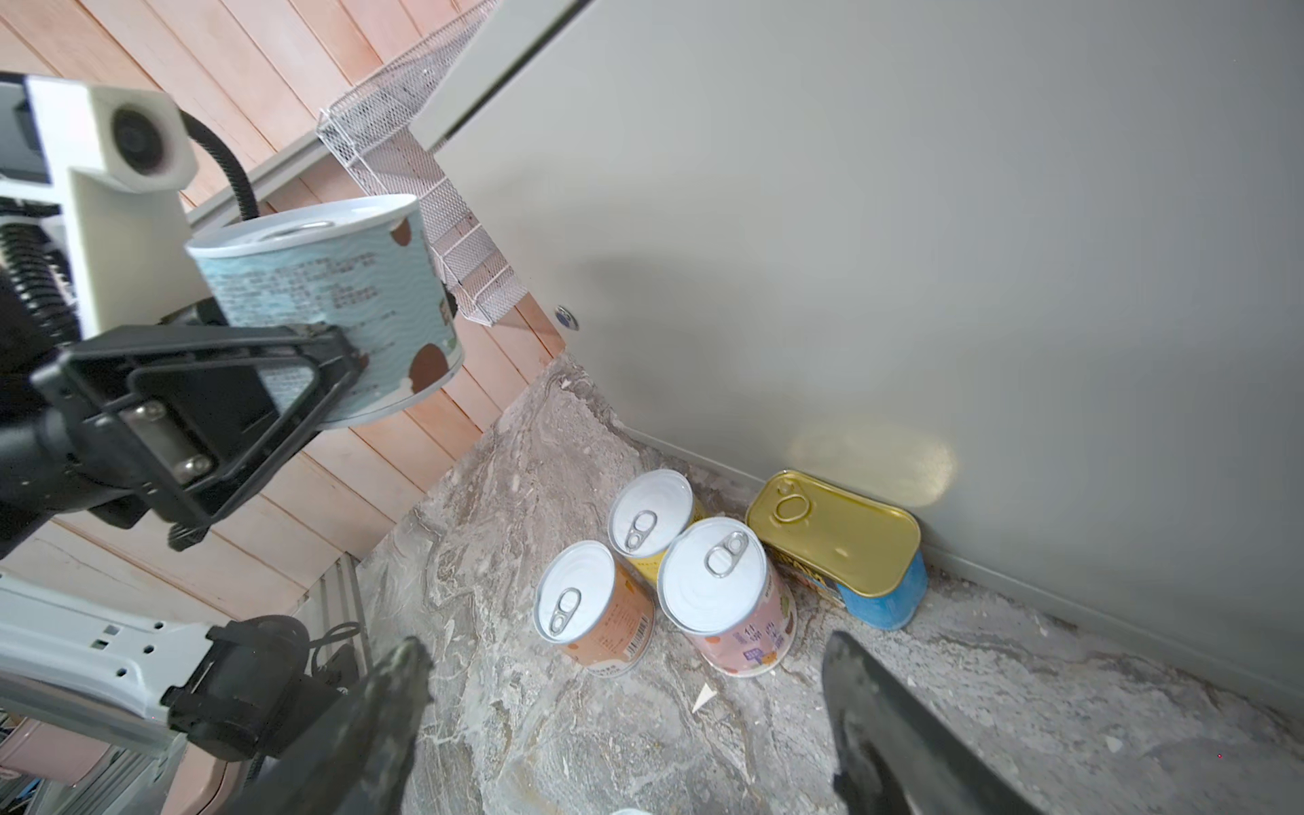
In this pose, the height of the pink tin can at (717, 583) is 6.1 centimetres.
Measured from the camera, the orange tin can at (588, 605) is 32.5 centimetres away.
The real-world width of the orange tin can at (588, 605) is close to 9.4 centimetres.
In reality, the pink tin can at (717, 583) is 6.4 centimetres wide.
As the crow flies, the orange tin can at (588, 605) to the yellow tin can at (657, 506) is 8.4 centimetres.
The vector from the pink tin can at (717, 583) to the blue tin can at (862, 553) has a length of 8.6 centimetres.
